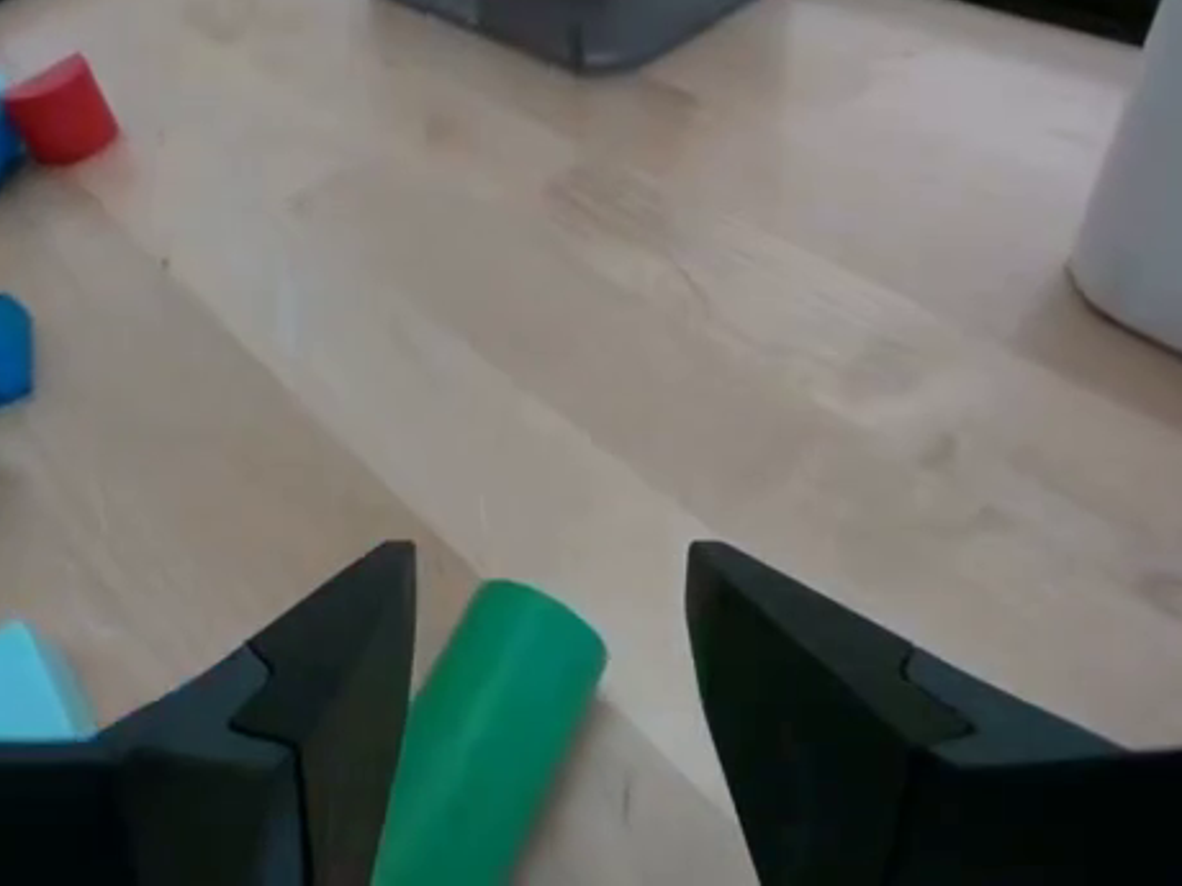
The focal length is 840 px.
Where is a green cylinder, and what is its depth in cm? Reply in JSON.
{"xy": [499, 710], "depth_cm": 14.6}
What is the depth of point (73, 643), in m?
0.198
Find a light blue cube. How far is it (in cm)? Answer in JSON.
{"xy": [1, 694], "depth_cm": 17.2}
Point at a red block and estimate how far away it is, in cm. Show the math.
Pixel: (60, 114)
Opposite edges: (22, 134), (102, 94)
Apparent span = sqrt((102 - 22)^2 + (134 - 94)^2) = 89 px
Real span: about 3.5 cm
Depth = focal length * real span / apparent span = 840 * 3.5 / 89 = 33.0 cm
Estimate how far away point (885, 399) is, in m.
0.209
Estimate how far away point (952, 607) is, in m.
0.173
